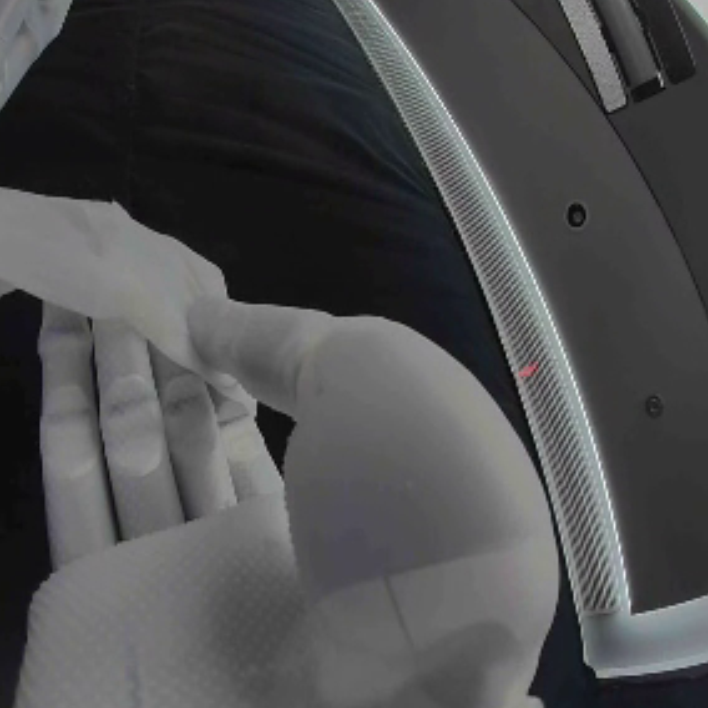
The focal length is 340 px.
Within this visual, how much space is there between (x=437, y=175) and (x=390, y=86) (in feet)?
1.99

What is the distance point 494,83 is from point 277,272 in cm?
142.3

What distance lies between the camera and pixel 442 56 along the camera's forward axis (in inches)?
62.73

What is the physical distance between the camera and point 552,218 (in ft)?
4.09

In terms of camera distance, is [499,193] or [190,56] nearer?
[190,56]

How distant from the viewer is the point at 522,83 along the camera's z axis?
51.59 inches

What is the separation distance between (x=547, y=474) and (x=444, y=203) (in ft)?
3.55

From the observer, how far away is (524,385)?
1.33 m

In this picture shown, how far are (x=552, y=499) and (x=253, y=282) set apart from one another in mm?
1330

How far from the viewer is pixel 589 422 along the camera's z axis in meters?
1.16

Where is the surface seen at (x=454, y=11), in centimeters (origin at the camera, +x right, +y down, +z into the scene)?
(64.9, -158.1, 153.6)

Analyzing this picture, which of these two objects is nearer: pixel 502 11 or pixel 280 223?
pixel 280 223

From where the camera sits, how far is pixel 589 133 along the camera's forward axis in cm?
111.3

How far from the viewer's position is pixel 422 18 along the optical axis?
5.511ft

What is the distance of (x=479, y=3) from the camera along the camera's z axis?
143.3 centimetres

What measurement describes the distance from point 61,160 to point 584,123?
179.6cm

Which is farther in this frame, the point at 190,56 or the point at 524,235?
the point at 524,235

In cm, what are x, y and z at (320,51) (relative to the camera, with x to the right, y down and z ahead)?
(-13.7, -126.6, 147.1)

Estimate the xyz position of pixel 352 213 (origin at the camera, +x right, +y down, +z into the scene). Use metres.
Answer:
(0.001, -0.375, 1.082)

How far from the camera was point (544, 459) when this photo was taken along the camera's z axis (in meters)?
1.27

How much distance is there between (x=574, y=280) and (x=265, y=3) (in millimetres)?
1834
